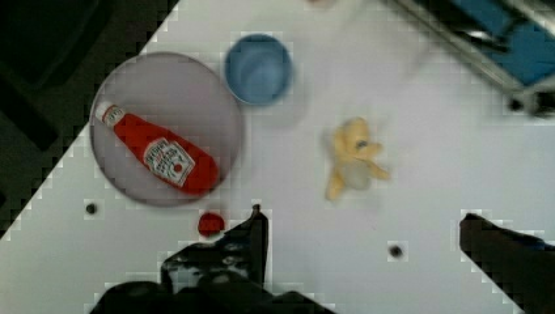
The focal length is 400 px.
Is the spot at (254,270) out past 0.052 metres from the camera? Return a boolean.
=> True
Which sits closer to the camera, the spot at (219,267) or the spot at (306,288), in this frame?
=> The spot at (219,267).
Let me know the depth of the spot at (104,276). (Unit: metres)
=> ~0.562 metres.
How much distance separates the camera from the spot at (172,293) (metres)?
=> ~0.098 metres.
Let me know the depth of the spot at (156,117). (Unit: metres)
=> ~0.541 metres.
